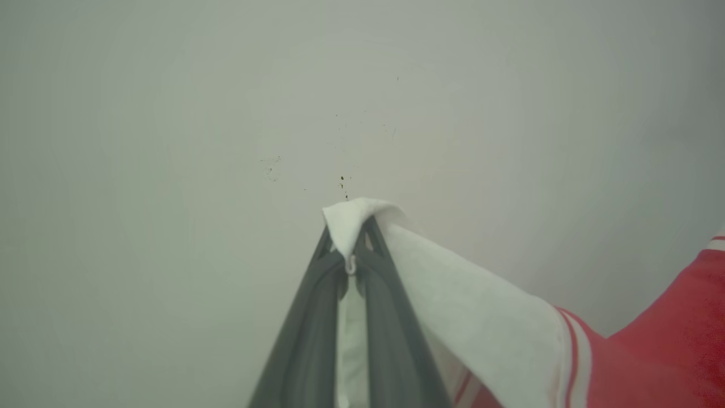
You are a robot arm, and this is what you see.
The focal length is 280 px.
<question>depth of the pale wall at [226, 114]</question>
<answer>Roughly 36.3 cm</answer>
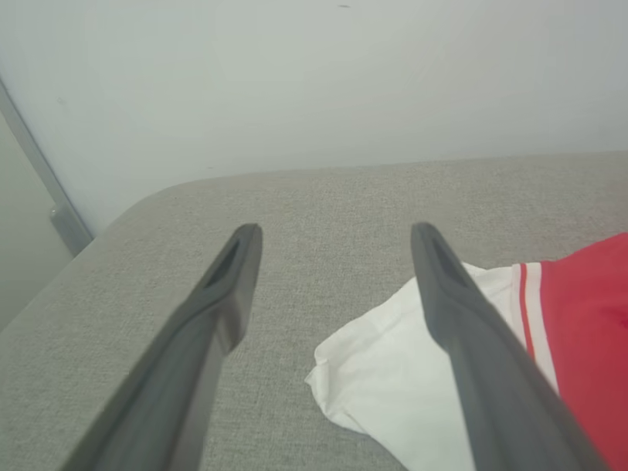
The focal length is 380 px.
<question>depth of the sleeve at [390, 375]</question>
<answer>Roughly 22.3 cm</answer>
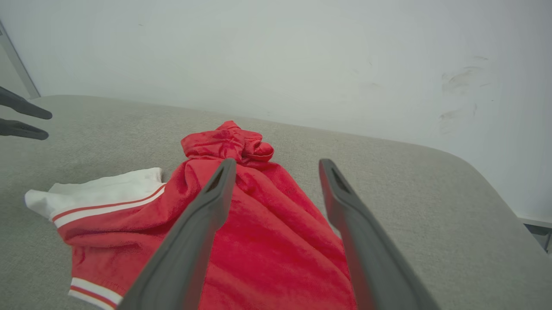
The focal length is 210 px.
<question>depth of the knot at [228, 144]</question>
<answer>Roughly 27.9 cm</answer>
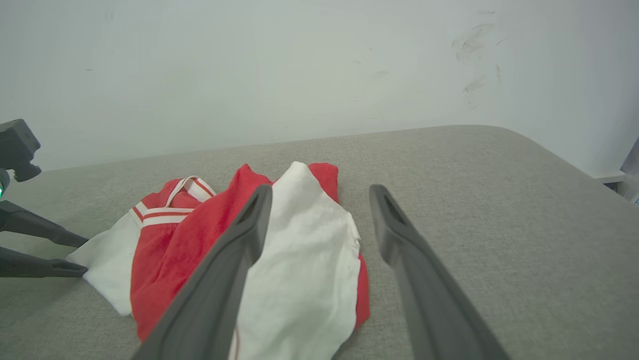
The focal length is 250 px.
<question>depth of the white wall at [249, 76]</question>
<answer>Roughly 54.3 cm</answer>
